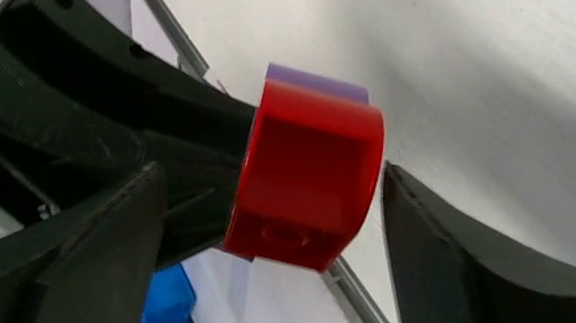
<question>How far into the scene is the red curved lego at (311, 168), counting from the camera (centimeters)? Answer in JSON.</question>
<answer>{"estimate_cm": 13.3}</answer>
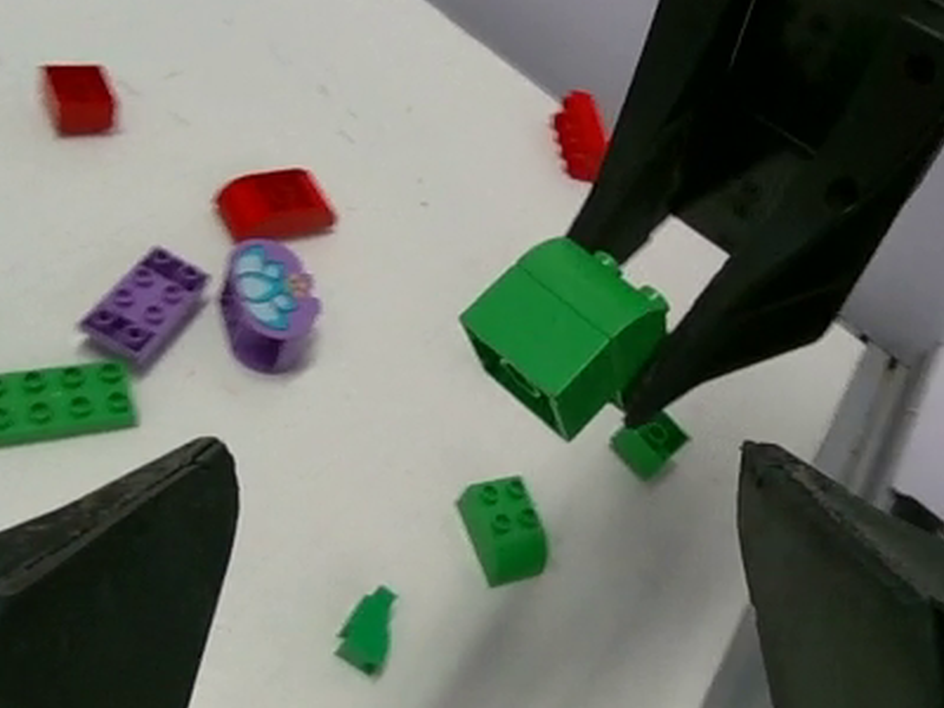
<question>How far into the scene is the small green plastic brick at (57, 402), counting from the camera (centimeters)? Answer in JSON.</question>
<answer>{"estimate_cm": 40.6}</answer>
